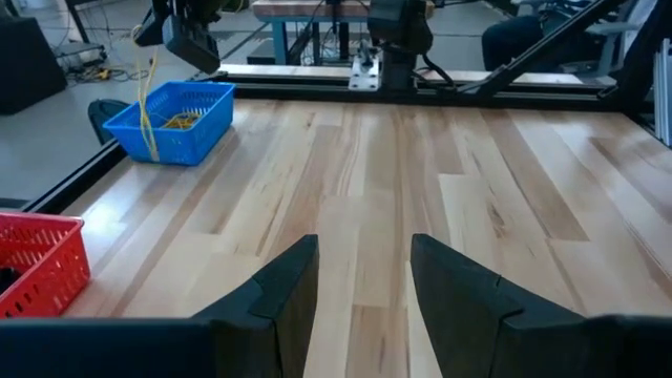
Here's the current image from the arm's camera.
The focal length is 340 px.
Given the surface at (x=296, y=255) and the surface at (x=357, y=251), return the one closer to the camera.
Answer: Of the surface at (x=296, y=255) and the surface at (x=357, y=251), the one in front from the camera's view is the surface at (x=296, y=255).
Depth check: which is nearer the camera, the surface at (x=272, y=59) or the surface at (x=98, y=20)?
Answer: Checking the surface at (x=272, y=59) against the surface at (x=98, y=20), the one with less depth is the surface at (x=272, y=59).
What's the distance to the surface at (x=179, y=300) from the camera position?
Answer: The depth of the surface at (x=179, y=300) is 27.3 cm.
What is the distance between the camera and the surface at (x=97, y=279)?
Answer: From the viewpoint of this photo, the surface at (x=97, y=279) is 29.0 cm away.
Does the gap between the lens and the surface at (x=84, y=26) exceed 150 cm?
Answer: yes
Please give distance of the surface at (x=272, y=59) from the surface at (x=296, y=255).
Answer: The distance from the surface at (x=272, y=59) to the surface at (x=296, y=255) is 210.7 cm.
